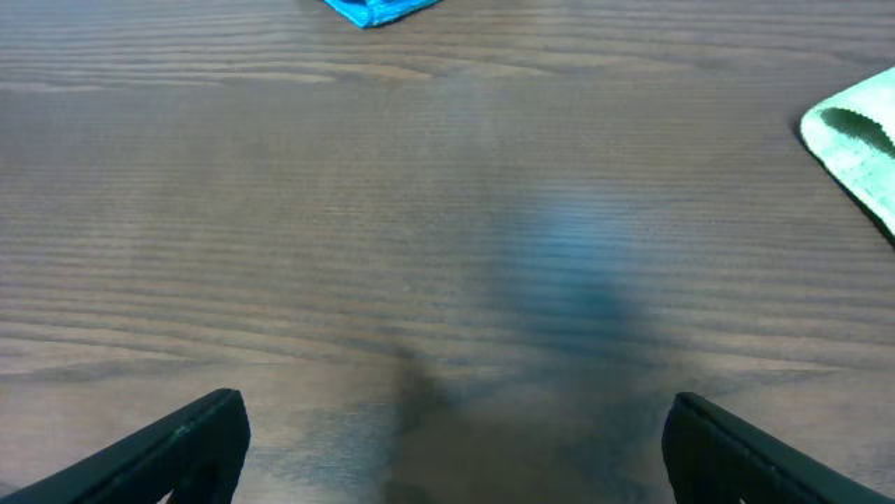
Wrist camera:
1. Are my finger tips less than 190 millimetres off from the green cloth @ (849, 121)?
No.
